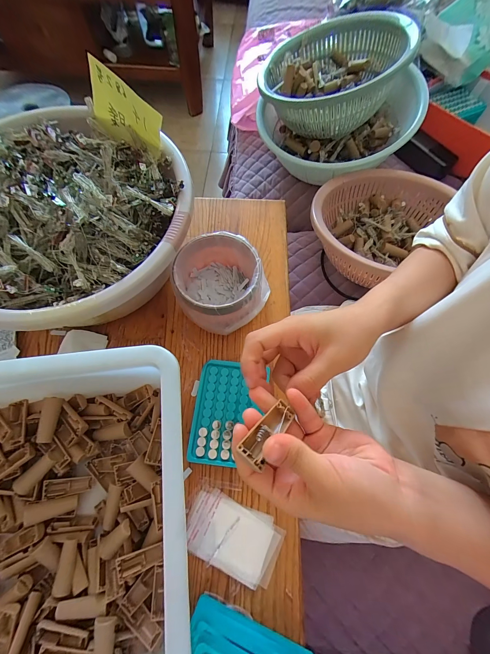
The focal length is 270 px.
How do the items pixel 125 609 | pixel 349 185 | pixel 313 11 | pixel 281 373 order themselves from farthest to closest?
1. pixel 313 11
2. pixel 349 185
3. pixel 125 609
4. pixel 281 373

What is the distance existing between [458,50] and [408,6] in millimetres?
227

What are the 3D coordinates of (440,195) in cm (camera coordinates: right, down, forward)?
(37.3, -24.9, 51.6)

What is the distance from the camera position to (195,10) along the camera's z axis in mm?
1235

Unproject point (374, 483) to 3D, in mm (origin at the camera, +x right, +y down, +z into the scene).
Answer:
(80, 97, 168)

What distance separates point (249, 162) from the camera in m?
0.675

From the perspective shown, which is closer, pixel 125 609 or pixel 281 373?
pixel 281 373

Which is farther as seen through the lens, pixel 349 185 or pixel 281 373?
pixel 349 185

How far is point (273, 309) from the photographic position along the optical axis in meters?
0.436

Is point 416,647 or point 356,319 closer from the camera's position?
point 356,319

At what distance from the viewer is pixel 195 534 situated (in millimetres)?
322

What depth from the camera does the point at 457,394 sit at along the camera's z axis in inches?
9.32

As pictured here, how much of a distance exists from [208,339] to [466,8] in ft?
2.763

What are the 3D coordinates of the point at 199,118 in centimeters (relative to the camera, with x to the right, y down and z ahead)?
(-23.1, -105.3, 137.4)

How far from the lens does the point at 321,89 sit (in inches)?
20.77

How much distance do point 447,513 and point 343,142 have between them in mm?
662

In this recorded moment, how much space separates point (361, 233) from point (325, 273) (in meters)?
0.102

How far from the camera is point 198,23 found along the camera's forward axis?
1263 millimetres

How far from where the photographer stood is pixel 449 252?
0.289m

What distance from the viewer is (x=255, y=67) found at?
28.72 inches

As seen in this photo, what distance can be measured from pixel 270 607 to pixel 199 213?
0.565 metres

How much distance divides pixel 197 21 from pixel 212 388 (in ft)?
5.693

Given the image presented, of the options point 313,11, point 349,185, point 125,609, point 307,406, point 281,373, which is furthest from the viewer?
point 313,11
